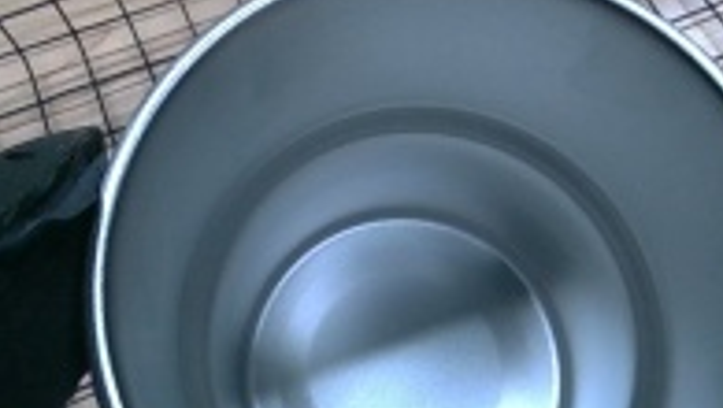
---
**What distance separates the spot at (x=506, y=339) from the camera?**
~12.1 centimeters

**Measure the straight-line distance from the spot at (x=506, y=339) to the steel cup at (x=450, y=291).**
~1.1 centimeters

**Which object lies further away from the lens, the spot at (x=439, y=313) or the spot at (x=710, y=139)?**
the spot at (x=439, y=313)

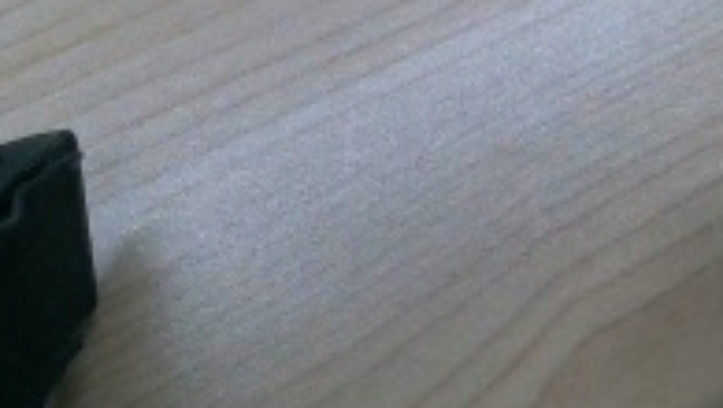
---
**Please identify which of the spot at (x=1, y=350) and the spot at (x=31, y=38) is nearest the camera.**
the spot at (x=1, y=350)

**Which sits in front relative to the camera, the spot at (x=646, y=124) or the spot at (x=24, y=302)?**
the spot at (x=24, y=302)

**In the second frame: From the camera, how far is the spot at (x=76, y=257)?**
~8.6 centimeters

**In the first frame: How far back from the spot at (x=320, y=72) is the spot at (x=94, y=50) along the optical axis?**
~9.1 centimeters

